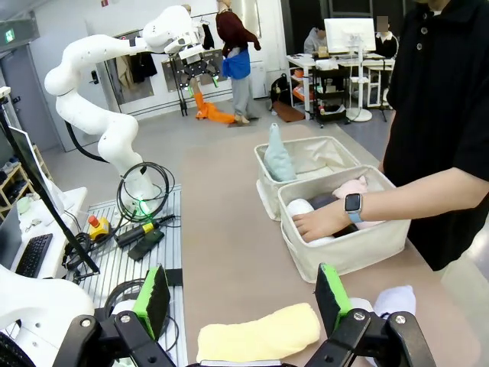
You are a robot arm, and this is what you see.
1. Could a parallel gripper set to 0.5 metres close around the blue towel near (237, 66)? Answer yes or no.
yes
